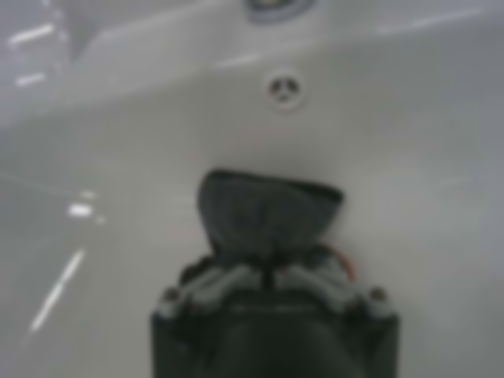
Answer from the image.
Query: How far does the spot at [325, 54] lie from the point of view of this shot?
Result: 17.9 cm
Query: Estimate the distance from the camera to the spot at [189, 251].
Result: 25.4 cm
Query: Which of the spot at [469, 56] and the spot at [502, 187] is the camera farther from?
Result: the spot at [502, 187]
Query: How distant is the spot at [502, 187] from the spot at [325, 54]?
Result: 14.2 cm
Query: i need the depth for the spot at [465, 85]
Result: 17.9 cm
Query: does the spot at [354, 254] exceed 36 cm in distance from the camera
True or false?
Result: false
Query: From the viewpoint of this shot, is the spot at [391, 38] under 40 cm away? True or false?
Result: true
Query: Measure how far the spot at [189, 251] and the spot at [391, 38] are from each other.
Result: 20.3 cm
